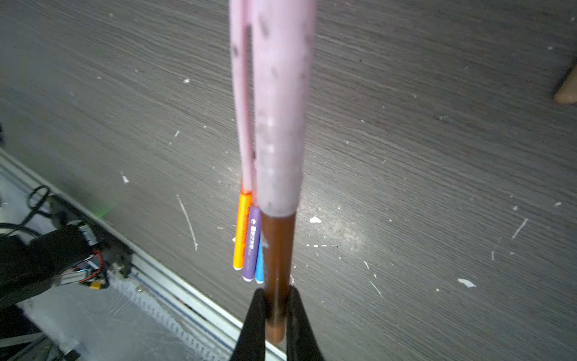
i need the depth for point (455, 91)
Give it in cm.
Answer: About 14.2 centimetres
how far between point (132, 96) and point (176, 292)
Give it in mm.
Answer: About 278 millimetres
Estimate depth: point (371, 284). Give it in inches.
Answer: About 8.1 inches
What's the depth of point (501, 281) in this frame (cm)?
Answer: About 16.5 centimetres
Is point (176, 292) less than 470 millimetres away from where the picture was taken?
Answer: Yes
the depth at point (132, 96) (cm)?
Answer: About 24.8 centimetres
